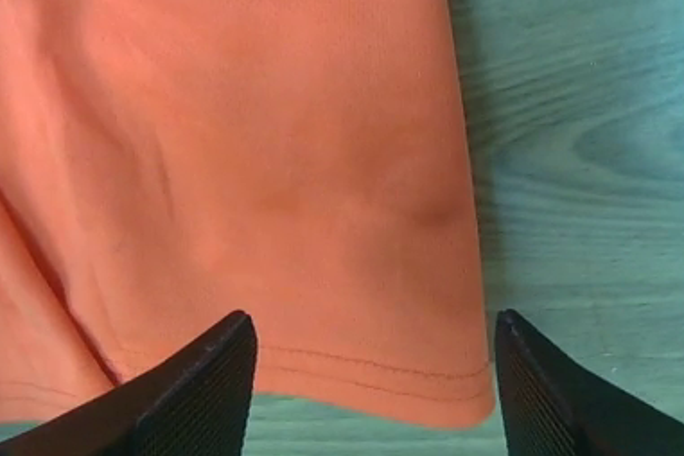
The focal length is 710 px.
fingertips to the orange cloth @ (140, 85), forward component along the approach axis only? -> About 6.8 centimeters, forward only.
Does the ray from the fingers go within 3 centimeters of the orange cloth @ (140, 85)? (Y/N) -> N
